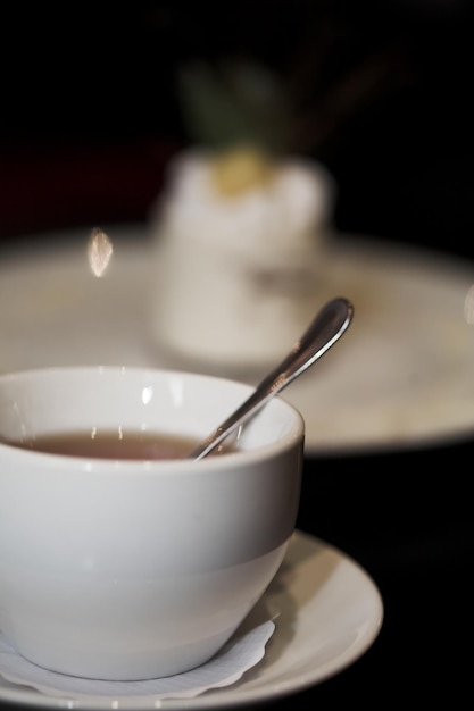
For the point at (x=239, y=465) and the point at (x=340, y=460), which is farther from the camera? the point at (x=340, y=460)
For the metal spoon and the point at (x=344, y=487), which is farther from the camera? the point at (x=344, y=487)
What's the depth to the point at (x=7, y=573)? roughly 0.435 m
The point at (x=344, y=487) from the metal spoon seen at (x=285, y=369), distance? roughly 0.190 m
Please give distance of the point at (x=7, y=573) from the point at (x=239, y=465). roughly 0.060 m
